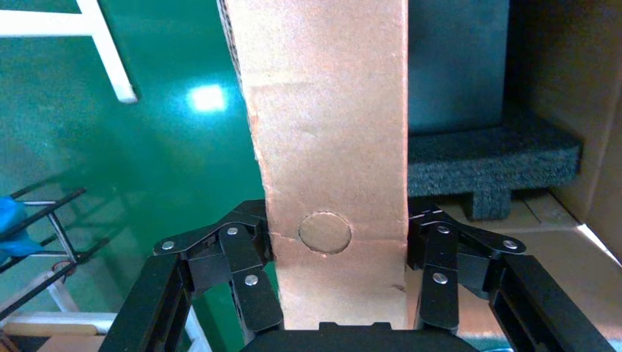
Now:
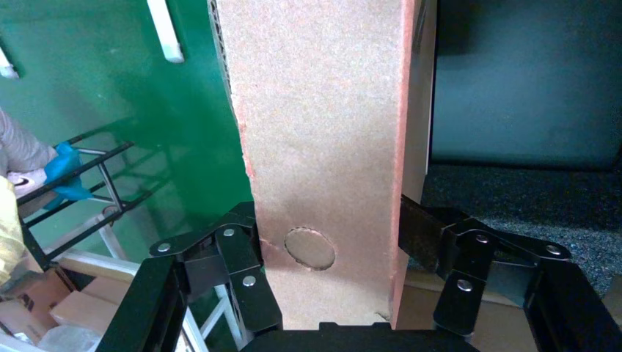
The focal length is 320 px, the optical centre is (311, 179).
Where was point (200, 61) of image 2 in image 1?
[153, 100]
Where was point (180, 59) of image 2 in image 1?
[133, 99]
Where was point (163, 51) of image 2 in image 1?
[116, 93]
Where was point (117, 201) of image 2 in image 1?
[71, 252]
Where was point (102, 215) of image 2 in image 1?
[52, 272]
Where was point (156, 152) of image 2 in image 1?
[110, 199]
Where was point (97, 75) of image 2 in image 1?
[43, 124]
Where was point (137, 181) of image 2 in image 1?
[91, 231]
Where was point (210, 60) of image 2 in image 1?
[162, 98]
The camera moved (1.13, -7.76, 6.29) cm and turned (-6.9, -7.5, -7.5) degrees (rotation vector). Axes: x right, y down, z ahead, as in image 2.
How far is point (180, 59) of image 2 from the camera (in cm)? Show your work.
In image 1: (133, 99)
Lens distortion: small
Without the rotation = (133, 99) rotated by (6.9, 7.5, 7.5) degrees = (192, 43)
Disparity in y = 43 − 59 = -16 px
Pixels from centre = 43 − 179 = -136 px
Depth = (focal length × move down − pixels from centre × move ahead) / disparity = (320 × (-7.76) − (-136) × 6.29) / (-16) = (-2483.2 − (-855.44)) / (-16) = -1627.76 / (-16) = 101.7 cm
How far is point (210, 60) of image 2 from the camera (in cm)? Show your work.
In image 1: (162, 98)
Lens distortion: small
Without the rotation = (162, 98) rotated by (6.9, 7.5, 7.5) degrees = (219, 44)
Disparity in y = 44 − 60 = -16 px
Pixels from centre = 44 − 179 = -135 px
Depth = (focal length × move down − pixels from centre × move ahead) / disparity = (320 × (-7.76) − (-135) × 6.29) / (-16) = (-2483.2 − (-849.15)) / (-16) = -1634.05 / (-16) = 102.1 cm
